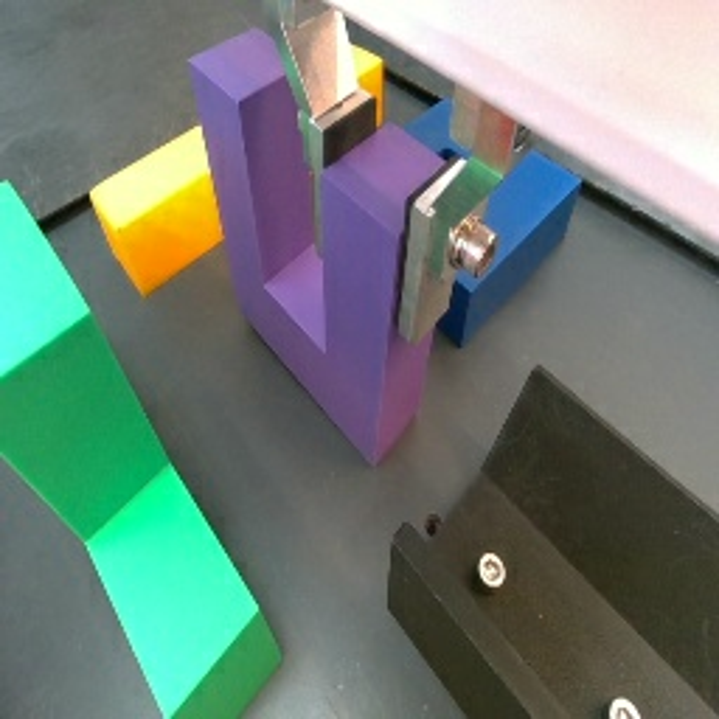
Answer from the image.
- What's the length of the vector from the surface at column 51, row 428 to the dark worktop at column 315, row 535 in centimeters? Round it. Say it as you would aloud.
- Ten centimetres.
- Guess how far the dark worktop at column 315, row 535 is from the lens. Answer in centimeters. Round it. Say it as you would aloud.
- Eighteen centimetres.
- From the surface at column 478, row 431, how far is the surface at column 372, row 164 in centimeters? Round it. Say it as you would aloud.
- Eleven centimetres.
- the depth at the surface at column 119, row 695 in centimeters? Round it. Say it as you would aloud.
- Fifteen centimetres.
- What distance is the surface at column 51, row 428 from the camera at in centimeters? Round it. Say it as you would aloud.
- Eleven centimetres.
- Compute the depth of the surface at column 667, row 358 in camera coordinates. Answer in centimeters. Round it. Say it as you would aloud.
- Twenty-two centimetres.
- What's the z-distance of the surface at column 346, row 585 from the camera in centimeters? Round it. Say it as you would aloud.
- Seventeen centimetres.
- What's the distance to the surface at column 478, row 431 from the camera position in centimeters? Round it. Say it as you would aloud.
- Twenty centimetres.
